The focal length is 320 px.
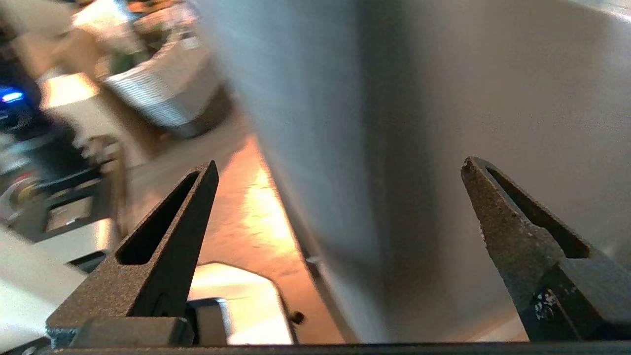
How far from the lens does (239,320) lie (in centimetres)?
54.2

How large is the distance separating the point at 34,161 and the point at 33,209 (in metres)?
0.069

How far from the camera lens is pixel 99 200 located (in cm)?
46.1

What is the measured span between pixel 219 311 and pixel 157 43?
3.017ft

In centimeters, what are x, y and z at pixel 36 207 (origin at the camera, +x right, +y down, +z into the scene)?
(-41.1, 4.0, 45.9)

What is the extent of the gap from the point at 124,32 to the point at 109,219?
0.822 metres

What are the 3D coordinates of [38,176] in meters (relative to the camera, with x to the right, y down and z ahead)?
(-0.418, -0.004, 0.469)

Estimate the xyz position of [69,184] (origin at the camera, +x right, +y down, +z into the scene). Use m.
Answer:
(-0.382, 0.008, 0.484)

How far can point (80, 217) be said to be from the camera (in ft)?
1.438

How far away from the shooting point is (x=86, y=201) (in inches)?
18.20

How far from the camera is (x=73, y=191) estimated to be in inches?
18.90

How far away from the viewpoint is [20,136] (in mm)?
427

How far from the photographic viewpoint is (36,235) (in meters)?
0.419

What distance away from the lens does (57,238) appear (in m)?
0.411

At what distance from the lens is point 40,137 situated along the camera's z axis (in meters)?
0.443
